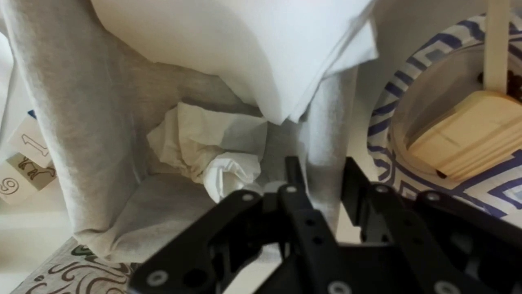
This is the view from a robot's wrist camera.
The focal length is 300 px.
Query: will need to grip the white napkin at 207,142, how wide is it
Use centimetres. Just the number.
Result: 5
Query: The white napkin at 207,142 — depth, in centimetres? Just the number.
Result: 20
